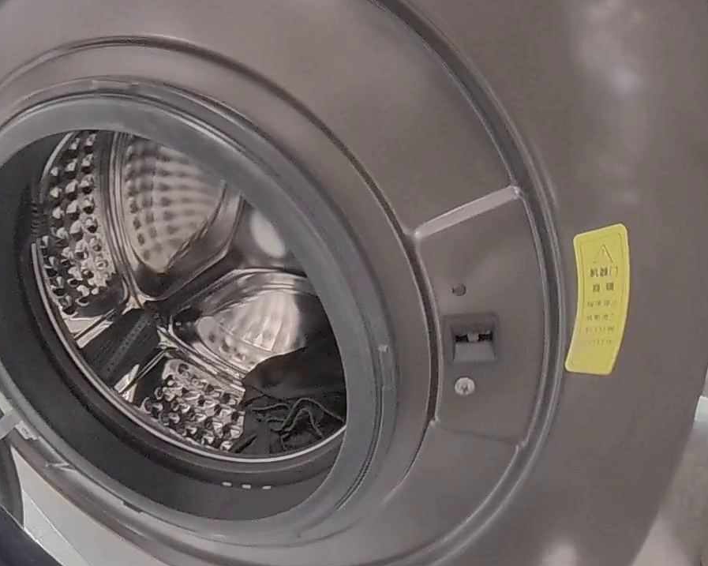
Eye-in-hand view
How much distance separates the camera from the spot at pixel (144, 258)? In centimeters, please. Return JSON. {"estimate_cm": 52.8}
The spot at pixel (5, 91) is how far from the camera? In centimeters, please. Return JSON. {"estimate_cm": 16.0}
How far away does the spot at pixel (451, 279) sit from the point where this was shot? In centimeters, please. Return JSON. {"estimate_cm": 16.3}
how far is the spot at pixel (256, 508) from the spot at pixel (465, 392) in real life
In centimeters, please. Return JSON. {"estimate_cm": 19.4}
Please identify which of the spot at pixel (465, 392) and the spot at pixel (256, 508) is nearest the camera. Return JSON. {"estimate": "spot at pixel (465, 392)"}
